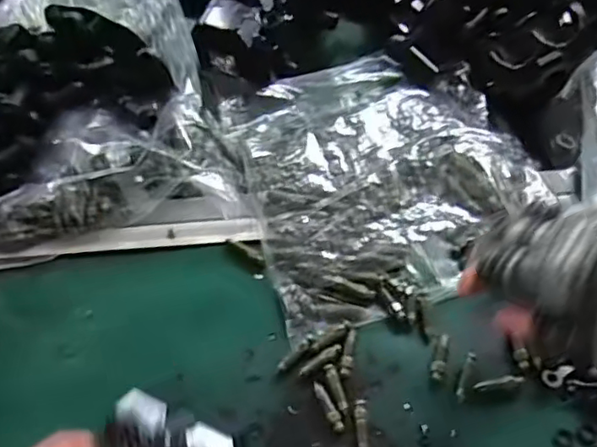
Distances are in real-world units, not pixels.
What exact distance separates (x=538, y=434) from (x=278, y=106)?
0.908 ft

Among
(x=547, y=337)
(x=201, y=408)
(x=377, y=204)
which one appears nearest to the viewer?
(x=547, y=337)

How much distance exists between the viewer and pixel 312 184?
0.394 m

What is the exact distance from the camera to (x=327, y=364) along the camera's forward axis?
348mm

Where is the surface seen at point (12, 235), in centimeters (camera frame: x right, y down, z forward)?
(-18.9, 0.8, 39.7)

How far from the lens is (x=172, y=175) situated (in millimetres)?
409

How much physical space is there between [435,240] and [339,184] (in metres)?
0.071

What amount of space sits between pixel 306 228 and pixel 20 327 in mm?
187

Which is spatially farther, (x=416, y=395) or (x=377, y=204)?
(x=377, y=204)

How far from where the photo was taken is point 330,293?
366 millimetres

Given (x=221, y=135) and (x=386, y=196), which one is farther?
(x=221, y=135)

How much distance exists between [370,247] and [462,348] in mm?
80

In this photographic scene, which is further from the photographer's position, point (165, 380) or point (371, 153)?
point (371, 153)

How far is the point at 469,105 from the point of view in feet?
1.453

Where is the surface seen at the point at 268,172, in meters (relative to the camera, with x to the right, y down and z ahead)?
(-0.020, -0.034, 0.397)

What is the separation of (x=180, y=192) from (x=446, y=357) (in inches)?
7.93

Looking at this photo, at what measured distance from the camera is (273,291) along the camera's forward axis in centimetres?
37.7

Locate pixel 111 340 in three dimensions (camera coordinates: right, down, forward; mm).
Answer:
(-115, 72, 369)

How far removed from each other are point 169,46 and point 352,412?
24.1 cm

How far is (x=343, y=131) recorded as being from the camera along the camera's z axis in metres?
0.415

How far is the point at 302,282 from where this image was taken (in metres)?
0.372

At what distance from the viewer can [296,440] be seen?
334 millimetres

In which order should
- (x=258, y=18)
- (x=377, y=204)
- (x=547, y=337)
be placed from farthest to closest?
(x=258, y=18) → (x=377, y=204) → (x=547, y=337)
